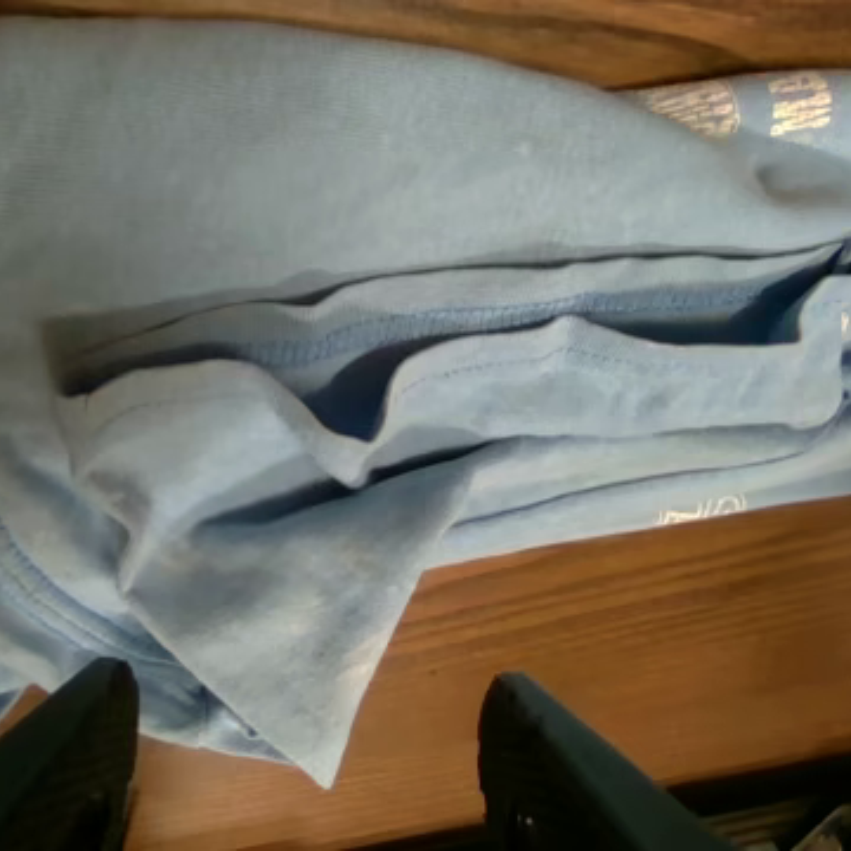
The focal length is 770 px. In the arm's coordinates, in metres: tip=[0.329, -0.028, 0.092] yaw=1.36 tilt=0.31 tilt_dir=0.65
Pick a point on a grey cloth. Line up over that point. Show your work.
Grey cloth: pixel (268, 317)
Going straight down, the gripper lands at: (226, 383)
Offset right in the image ≈ 0.010 m
Offset up in the image ≈ 0.007 m
Image right, in the arm's axes = (cos(yaw), sin(yaw)) = (cos(1.36), sin(1.36)) = (0.209, 0.978)
Image up, in the arm's axes = (-sin(yaw), cos(yaw)) = (-0.978, 0.209)
Move = offset right * image right + offset up * image up = 0.010 * (0.209, 0.978) + 0.007 * (-0.978, 0.209) = (-0.005, 0.011) m
New position = tip + move = (0.329, -0.028) + (-0.005, 0.011) = (0.324, -0.017) m
Length of the move = sqrt((-0.005)^2 + 0.011^2) = 0.012 m
Lined up before the move (within 0.02 m)? 0.012 < 0.02, so yes
